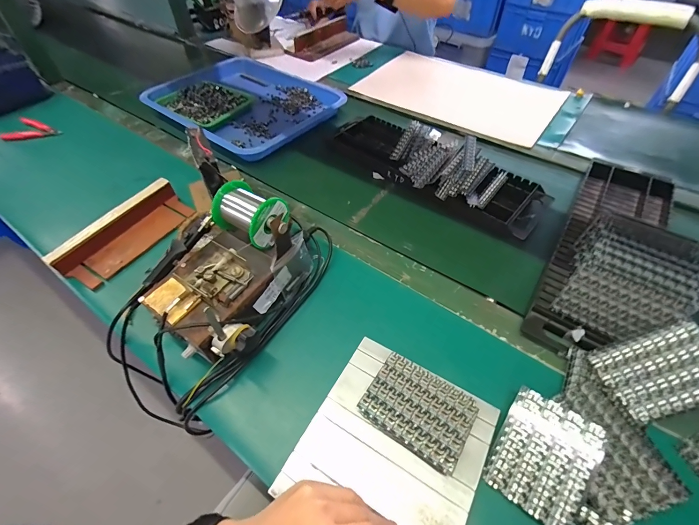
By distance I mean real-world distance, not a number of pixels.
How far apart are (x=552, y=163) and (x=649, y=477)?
1.884ft

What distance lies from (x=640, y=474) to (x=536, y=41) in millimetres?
2418

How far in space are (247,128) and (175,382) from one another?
1.894 feet

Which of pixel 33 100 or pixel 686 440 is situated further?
pixel 33 100

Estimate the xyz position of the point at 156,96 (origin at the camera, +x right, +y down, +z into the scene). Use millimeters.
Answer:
(-502, -431, 861)

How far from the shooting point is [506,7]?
1976mm

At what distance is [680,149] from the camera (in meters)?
0.735

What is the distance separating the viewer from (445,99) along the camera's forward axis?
2.866 feet

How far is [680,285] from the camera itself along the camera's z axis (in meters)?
0.378

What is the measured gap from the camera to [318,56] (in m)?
1.065

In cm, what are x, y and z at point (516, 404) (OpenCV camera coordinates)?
(18.7, 15.9, 37.2)

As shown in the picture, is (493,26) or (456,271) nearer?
(456,271)

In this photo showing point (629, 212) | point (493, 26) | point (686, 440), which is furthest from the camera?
point (493, 26)

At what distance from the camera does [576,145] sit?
73.5 centimetres

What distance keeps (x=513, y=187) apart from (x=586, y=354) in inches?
12.43

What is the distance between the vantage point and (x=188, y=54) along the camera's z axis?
1.225m

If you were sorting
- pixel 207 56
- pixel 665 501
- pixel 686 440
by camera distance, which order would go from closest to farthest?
pixel 665 501 → pixel 686 440 → pixel 207 56

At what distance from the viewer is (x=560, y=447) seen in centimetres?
34.0

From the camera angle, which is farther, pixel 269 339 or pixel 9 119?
pixel 9 119

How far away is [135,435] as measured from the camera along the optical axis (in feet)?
6.253

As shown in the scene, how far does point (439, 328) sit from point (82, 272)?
1.830ft

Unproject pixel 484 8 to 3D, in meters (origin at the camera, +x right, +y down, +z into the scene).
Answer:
(0.829, -1.561, 2.041)

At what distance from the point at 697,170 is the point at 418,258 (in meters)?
0.678
